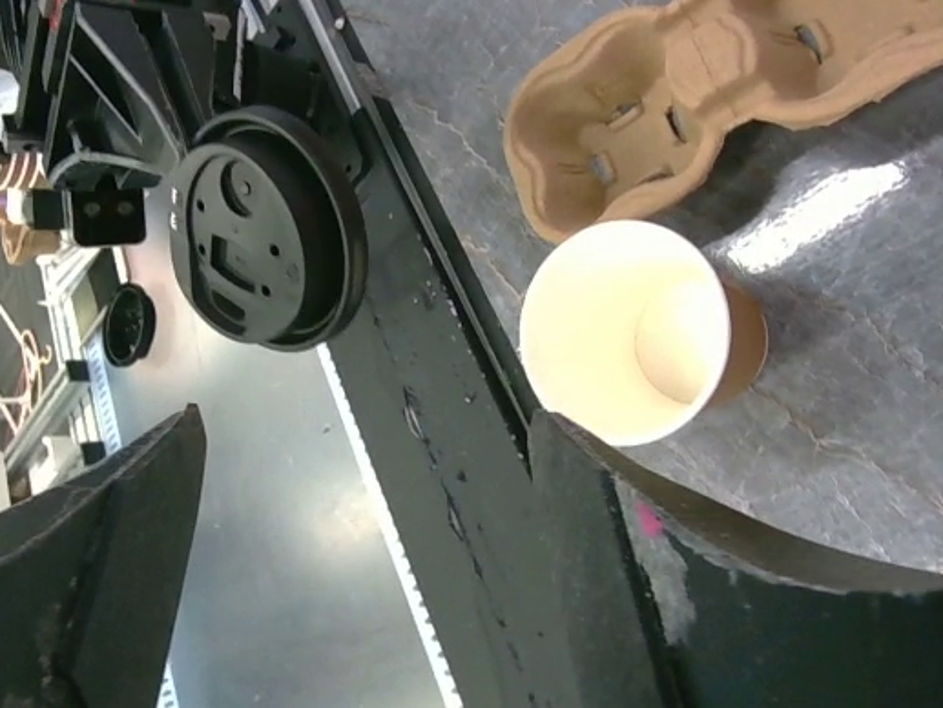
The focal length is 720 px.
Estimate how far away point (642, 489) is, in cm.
10.0
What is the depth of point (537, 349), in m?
0.307
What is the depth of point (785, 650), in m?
0.058
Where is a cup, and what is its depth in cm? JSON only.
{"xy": [637, 336], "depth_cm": 37.1}
